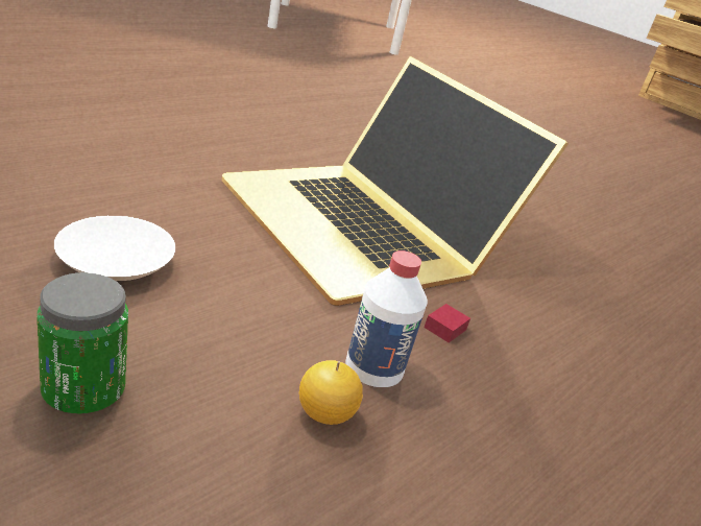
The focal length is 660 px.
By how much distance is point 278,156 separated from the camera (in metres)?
1.172

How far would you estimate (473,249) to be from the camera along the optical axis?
3.092 ft

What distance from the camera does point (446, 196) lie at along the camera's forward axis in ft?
3.266

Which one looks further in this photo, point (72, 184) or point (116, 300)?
point (72, 184)

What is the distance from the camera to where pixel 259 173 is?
1.065m

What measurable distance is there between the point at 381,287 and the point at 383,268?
0.761ft

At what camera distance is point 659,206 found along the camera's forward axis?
1.361 meters

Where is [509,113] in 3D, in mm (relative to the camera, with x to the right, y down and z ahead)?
(230, -216, 955)

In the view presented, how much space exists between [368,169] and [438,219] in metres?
0.186

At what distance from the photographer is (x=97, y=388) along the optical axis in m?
0.573

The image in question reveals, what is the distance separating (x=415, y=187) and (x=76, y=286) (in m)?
0.603

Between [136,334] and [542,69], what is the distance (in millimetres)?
1959

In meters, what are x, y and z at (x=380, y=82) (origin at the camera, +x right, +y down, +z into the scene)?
(0.077, -0.468, 1.712)

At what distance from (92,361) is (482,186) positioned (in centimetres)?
60.7

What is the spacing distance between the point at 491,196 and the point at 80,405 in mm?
613

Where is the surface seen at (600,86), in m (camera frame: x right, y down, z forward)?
(0.841, -0.596, 2.234)

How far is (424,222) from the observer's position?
101.4 centimetres

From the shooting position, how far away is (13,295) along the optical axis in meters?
0.704

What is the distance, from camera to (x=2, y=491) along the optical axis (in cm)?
50.8
